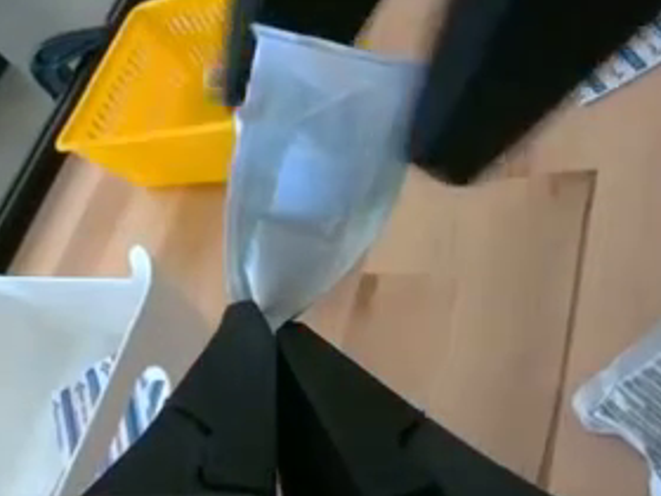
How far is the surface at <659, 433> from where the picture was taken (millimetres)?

233 mm

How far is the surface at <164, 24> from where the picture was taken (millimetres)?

456 mm

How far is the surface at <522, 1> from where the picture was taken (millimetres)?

74 mm

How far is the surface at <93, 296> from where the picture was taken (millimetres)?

333 mm

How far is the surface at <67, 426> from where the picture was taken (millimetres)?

356 mm

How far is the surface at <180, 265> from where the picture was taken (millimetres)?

392 mm

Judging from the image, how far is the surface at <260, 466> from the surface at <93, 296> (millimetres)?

286 mm

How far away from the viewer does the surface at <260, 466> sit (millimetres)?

66 mm

